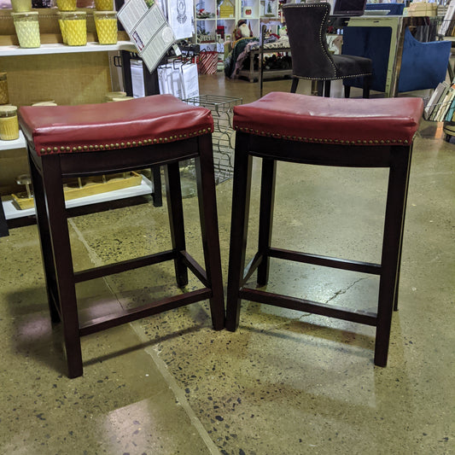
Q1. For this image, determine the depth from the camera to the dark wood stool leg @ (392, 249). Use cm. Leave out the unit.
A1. 176

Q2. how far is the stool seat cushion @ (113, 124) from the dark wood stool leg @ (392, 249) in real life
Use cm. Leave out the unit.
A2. 70

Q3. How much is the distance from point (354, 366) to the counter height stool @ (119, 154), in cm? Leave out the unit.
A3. 78

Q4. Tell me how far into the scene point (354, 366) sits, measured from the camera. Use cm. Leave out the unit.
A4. 187

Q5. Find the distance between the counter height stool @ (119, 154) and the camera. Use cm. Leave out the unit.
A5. 168

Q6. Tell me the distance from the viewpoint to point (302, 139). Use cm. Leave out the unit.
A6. 170

